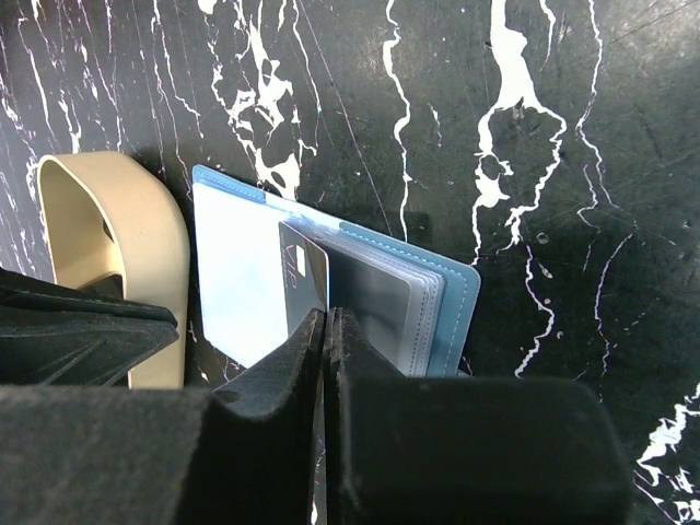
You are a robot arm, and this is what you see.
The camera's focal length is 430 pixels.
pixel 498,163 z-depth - 12.5 centimeters
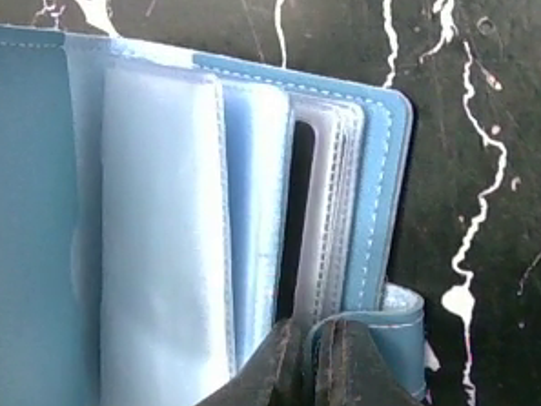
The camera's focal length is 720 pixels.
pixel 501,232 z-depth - 13.8 centimeters
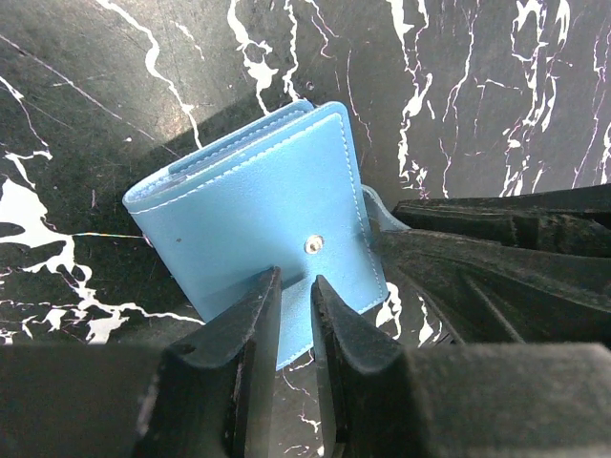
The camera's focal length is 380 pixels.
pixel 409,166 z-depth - 19.0 centimeters
